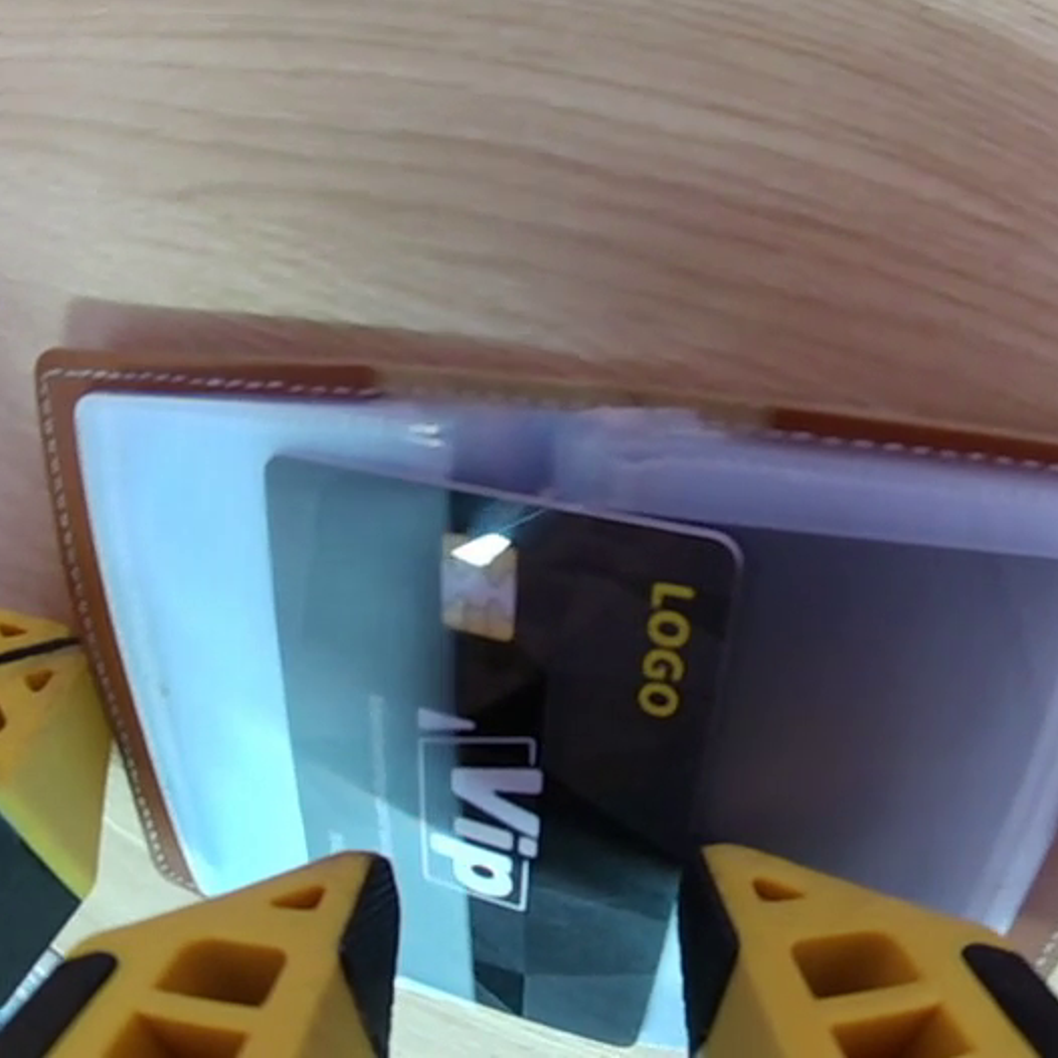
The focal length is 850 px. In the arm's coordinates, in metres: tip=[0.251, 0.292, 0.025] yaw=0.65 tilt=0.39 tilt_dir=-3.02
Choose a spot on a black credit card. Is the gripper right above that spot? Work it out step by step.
Black credit card: pixel (501, 664)
Spot straight below the gripper: (562, 852)
Error right in the picture ≈ -0.006 m
Error up in the picture ≈ 0.026 m
Picture right, in the arm's axes = (cos(yaw), sin(yaw)) = (cos(0.65), sin(0.65)) = (0.796, 0.605)
Picture up, in the arm's axes = (-sin(yaw), cos(yaw)) = (-0.605, 0.796)
Move = error right × picture right + error up × picture up = -0.006 × (0.796, 0.605) + 0.026 × (-0.605, 0.796) = (-0.021, 0.017) m
Target = tip + move = (0.251, 0.292) + (-0.021, 0.017) = (0.230, 0.309) m
Distance to move = √((-0.021)² + 0.017²) = 0.027 m
Lined up (within 0.02 m)? 0.027 ≥ 0.02, so no
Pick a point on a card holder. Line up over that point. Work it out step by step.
Card holder: pixel (970, 771)
Spot straight below the gripper: (562, 852)
Error right in the picture ≈ 0.047 m
Error up in the picture ≈ 0.017 m
Picture right, in the arm's axes = (cos(yaw), sin(yaw)) = (cos(0.65), sin(0.65)) = (0.796, 0.605)
Picture up, in the arm's axes = (-sin(yaw), cos(yaw)) = (-0.605, 0.796)
Move = error right × picture right + error up × picture up = 0.047 × (0.796, 0.605) + 0.017 × (-0.605, 0.796) = (0.027, 0.042) m
Target = tip + move = (0.251, 0.292) + (0.027, 0.042) = (0.278, 0.334) m
Distance to move = √(0.027² + 0.042²) = 0.050 m
Lined up already (within 0.02 m)? 0.050 ≥ 0.02, so no
